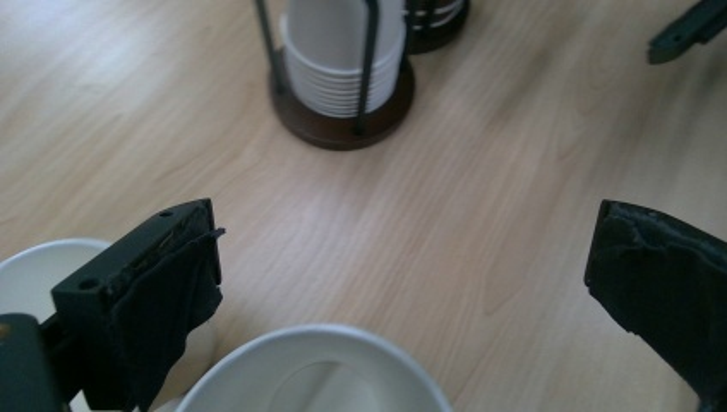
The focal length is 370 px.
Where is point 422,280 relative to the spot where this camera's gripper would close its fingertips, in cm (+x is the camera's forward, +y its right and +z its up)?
(11.8, 2.7, -3.9)

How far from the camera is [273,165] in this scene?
0.254 meters

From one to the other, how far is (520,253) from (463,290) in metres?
0.047

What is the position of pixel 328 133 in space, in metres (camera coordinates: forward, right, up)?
(0.253, -0.024, 0.050)

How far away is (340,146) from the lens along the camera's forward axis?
10.06 inches

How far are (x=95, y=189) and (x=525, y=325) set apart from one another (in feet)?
0.938

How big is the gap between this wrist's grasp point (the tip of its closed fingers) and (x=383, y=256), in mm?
124

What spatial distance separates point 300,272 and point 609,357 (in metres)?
0.192

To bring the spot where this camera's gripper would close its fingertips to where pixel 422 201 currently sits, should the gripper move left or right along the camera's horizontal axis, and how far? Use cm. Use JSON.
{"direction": "right", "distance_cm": 3.0}

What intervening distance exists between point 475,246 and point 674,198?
0.500ft

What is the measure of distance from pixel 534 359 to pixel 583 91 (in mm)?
209

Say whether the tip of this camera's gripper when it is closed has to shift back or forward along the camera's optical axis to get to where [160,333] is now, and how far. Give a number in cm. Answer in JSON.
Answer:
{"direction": "back", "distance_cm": 4.5}

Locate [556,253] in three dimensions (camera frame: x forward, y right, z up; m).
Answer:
(0.242, 0.126, -0.031)

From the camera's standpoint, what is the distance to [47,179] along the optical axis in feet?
0.794

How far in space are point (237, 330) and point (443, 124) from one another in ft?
0.641

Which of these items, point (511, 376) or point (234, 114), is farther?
point (234, 114)

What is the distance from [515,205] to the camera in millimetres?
253

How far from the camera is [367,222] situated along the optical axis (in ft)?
0.797

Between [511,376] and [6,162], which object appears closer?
[511,376]

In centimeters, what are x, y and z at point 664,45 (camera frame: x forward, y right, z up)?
(18.6, 15.1, 8.1)

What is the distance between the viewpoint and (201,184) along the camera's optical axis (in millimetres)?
246

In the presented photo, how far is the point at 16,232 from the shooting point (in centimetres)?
22.8

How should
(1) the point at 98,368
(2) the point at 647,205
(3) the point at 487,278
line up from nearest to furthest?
(1) the point at 98,368 < (3) the point at 487,278 < (2) the point at 647,205

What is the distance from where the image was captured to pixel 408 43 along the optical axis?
0.909 ft

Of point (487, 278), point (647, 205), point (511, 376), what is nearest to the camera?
point (511, 376)

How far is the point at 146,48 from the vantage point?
0.937 feet
